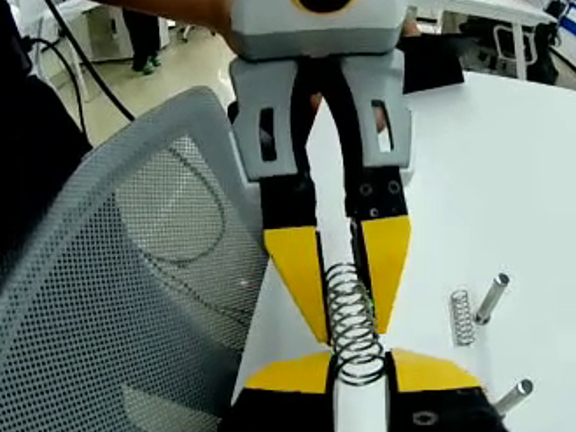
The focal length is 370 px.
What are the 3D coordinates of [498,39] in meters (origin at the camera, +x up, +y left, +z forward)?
(1.131, -1.308, 1.883)

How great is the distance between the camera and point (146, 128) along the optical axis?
0.288 m

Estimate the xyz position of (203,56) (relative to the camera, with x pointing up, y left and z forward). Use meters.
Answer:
(1.463, 0.847, 3.213)

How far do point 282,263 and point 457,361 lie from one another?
0.672 ft

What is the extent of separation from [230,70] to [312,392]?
14.0cm

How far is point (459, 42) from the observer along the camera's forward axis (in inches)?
22.97

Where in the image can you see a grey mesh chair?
(97, 326)

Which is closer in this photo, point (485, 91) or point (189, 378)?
point (189, 378)

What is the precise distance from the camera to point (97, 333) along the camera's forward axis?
0.777ft

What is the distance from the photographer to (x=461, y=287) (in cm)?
31.3

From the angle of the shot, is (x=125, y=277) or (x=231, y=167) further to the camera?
(x=231, y=167)

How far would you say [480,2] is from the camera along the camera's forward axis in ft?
5.315

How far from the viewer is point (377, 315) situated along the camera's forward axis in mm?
136

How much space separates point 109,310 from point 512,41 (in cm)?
251.6

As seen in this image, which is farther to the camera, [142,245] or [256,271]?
[256,271]

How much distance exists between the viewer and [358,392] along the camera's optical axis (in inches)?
9.96

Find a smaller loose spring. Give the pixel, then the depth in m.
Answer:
[463,317], 0.285 m

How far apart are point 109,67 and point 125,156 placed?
3.757 metres

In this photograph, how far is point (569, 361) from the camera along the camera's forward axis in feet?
0.766
